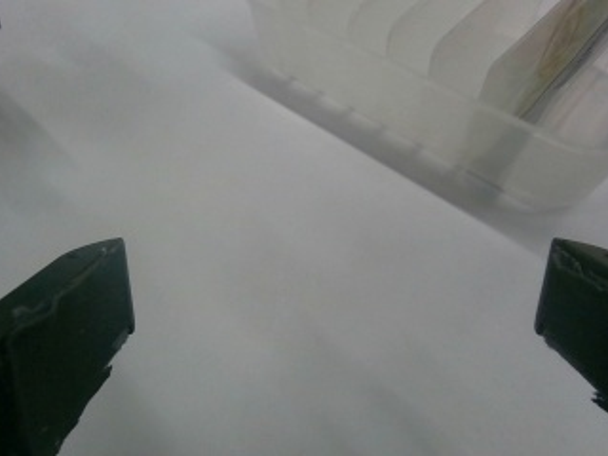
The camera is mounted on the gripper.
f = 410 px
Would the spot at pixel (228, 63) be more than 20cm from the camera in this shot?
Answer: Yes
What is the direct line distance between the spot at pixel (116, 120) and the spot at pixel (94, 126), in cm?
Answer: They're about 1.5cm apart.
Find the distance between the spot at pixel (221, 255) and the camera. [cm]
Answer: It's about 20.6cm away.
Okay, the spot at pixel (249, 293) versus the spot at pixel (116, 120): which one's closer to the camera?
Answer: It looks like the spot at pixel (249, 293) is nearer.
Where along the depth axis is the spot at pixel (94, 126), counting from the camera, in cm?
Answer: I'd estimate 26.6cm.
